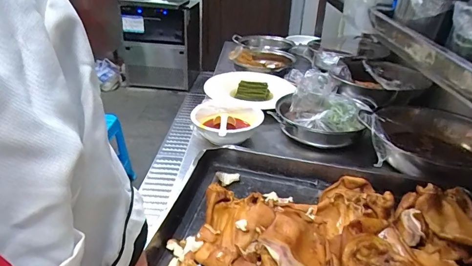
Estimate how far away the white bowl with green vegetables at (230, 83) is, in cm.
121.3
